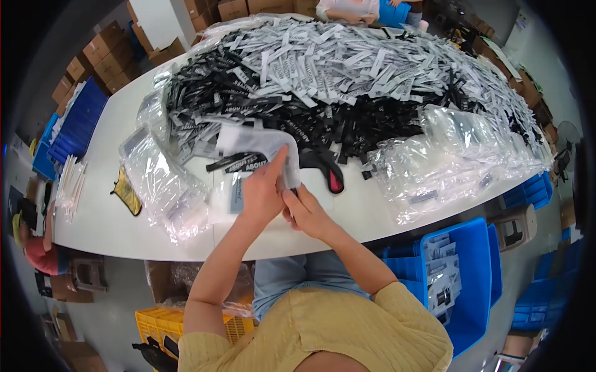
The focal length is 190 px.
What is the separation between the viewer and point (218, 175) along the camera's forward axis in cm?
50.4

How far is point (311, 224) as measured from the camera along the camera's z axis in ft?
0.995

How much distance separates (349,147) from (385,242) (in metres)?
0.510

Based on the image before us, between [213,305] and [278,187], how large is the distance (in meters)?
0.243

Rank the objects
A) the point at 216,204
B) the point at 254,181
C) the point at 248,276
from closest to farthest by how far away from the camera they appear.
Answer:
1. the point at 254,181
2. the point at 216,204
3. the point at 248,276

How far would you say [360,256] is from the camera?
0.335 m

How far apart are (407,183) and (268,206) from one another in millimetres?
307

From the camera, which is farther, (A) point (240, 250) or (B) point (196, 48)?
(B) point (196, 48)

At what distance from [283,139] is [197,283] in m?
0.297

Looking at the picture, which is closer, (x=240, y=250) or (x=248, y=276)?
(x=240, y=250)

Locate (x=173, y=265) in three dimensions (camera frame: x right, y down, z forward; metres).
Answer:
(-0.522, 0.331, 0.625)

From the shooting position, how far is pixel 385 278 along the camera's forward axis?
332 mm

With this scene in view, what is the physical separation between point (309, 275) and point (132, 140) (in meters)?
0.667

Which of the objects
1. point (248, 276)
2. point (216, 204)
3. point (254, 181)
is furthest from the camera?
point (248, 276)

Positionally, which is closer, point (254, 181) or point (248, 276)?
point (254, 181)

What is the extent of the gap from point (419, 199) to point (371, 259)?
0.206 meters

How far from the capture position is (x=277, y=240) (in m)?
0.458

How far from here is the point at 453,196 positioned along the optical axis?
40.8cm

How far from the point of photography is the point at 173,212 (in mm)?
363

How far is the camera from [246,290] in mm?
672

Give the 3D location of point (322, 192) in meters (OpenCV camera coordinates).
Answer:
(0.058, 0.016, 0.454)

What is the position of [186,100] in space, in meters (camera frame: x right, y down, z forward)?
(-0.384, -0.297, 0.524)

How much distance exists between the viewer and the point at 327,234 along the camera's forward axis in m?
0.314
